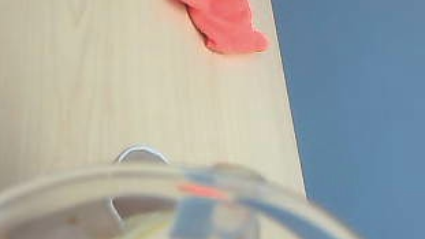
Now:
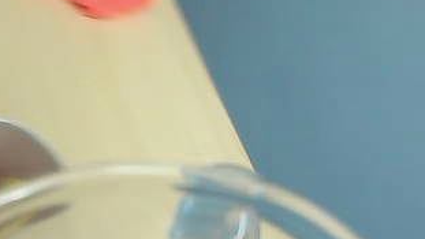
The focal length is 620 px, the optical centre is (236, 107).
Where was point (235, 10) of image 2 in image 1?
[305, 57]
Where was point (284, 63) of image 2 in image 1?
[339, 123]
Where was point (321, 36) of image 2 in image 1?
[384, 107]
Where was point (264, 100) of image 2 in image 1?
[309, 152]
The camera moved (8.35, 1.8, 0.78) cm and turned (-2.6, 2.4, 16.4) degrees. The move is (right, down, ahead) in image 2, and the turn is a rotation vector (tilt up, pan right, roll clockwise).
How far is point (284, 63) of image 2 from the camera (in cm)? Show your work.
Same point in image 1: (339, 123)
Lens distortion: small
Corrected for the turn = (339, 123) rotated by (2.6, -2.4, -16.4) degrees = (309, 69)
Disparity in x = 309 - 284 = 25 px
Pixels from centre = 309 - 236 = 73 px
Depth = (focal length * move right - pixels from centre * move ahead) / disparity = (620 * 8.35 - 73 * 0.78) / 25 = (5177 - 56.94) / 25 = 5120.06 / 25 = 204.8 cm
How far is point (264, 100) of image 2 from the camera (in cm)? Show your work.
Same point in image 1: (309, 152)
Lens distortion: small
Corrected for the turn = (309, 152) rotated by (2.6, -2.4, -16.4) degrees = (289, 105)
Disparity in x = 289 - 264 = 25 px
Pixels from centre = 289 - 236 = 53 px
Depth = (focal length * move right - pixels from centre * move ahead) / disparity = (620 * 8.35 - 53 * 0.78) / 25 = (5177 - 41.34) / 25 = 5135.66 / 25 = 205.4 cm
